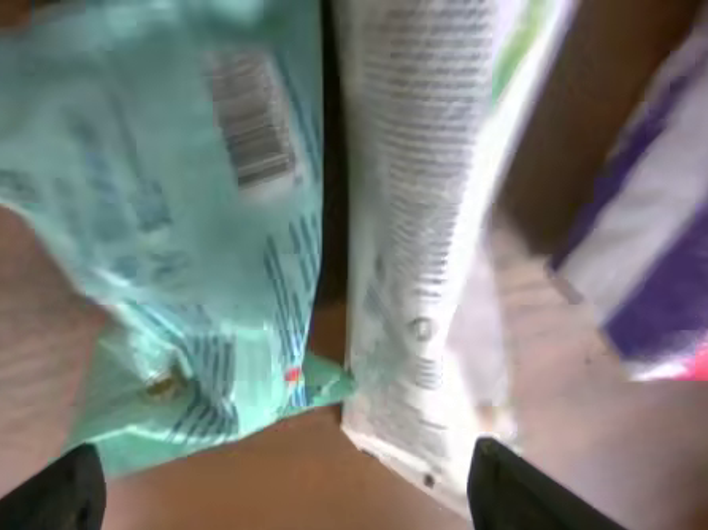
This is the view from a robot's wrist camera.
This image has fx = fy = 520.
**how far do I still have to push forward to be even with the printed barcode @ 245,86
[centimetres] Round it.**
3 cm

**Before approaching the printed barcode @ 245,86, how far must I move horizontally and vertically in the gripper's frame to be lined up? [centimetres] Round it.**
Left 1 cm and up 6 cm

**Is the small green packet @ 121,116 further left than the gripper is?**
Yep

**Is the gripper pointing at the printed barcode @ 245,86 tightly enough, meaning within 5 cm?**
Nope

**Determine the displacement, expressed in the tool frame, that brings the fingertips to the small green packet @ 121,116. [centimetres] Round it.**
Left 3 cm, up 6 cm and forward 2 cm

